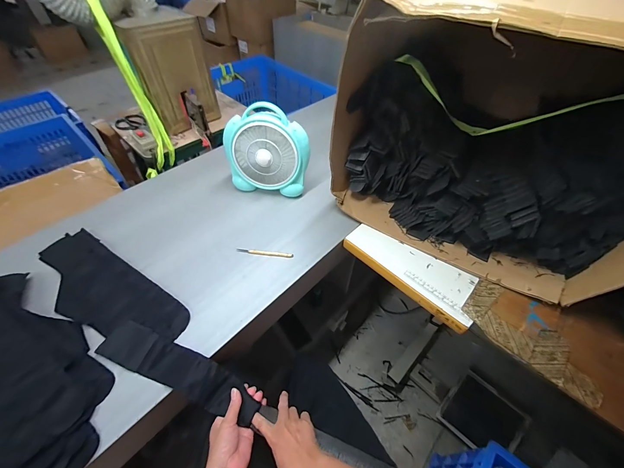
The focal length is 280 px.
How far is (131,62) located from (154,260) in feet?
2.025

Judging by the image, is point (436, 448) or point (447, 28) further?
point (436, 448)

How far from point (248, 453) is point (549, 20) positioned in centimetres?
81.5

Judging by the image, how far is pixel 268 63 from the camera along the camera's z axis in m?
1.991

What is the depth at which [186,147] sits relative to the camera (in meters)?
0.987

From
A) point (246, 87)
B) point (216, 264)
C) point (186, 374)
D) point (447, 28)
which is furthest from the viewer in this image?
point (246, 87)

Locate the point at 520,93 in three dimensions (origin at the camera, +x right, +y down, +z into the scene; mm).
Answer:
(599, -403, 794)

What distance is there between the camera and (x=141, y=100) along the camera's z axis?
893 millimetres

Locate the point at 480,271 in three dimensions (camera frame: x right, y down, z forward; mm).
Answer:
(408, 90, 668)

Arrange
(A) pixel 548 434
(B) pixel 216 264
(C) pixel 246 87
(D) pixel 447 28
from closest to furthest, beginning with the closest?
1. (B) pixel 216 264
2. (D) pixel 447 28
3. (A) pixel 548 434
4. (C) pixel 246 87

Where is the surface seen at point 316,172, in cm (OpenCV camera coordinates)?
(2.0, -26.8, 119.3)

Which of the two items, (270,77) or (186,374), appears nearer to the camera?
(186,374)

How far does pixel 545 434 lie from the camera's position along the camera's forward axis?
1041 millimetres

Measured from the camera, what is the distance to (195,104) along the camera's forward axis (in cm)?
93.8

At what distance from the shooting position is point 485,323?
0.592 meters

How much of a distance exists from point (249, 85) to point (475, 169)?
1.841m

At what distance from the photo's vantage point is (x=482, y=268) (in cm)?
67.4

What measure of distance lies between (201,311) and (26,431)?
11.88 inches

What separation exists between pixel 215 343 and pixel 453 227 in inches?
23.93

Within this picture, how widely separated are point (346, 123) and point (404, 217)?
11.60 inches

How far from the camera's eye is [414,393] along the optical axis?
1149 millimetres

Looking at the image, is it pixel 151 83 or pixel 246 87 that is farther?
pixel 246 87

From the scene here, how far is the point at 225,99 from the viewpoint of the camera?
1189mm
